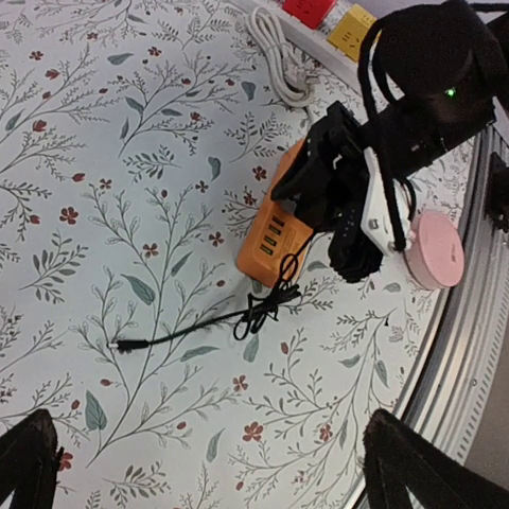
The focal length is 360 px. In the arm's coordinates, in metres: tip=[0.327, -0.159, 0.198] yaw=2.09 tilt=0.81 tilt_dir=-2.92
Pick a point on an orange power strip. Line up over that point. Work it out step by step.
Orange power strip: at (277, 235)
Going straight down, the gripper lands at: (138, 390)
Gap right in the picture ≈ 0.113 m
Gap up in the picture ≈ 0.133 m
Picture right, in the arm's axes = (cos(yaw), sin(yaw)) = (cos(2.09), sin(2.09)) = (-0.496, 0.868)
Picture up, in the arm's axes = (-sin(yaw), cos(yaw)) = (-0.868, -0.496)
Move = gap right · picture right + gap up · picture up = 0.113 · (-0.496, 0.868) + 0.133 · (-0.868, -0.496) = (-0.171, 0.032) m
New position = tip + move = (0.327, -0.159) + (-0.171, 0.032) = (0.156, -0.127) m
Distance to move = √((-0.171)² + 0.032²) = 0.174 m
Lined up already (within 0.02 m)? 0.174 ≥ 0.02, so no
